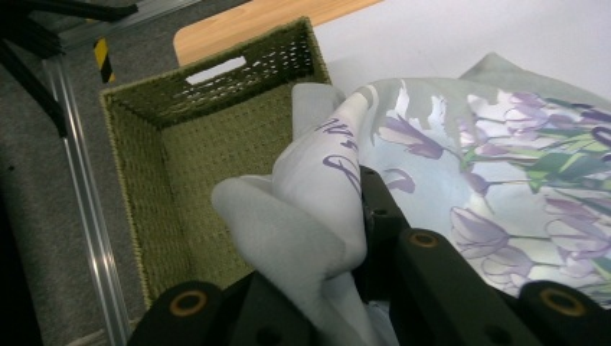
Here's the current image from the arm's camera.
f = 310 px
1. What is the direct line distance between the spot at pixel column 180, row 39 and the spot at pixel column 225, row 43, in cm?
8 cm
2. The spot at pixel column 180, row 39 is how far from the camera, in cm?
Approximately 51 cm.
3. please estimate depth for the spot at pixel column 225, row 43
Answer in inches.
Close to 20 in.
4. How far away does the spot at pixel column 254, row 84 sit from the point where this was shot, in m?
Close to 0.44 m.
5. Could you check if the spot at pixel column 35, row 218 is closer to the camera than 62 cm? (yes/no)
no
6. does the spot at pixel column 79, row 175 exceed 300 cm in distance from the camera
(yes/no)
no
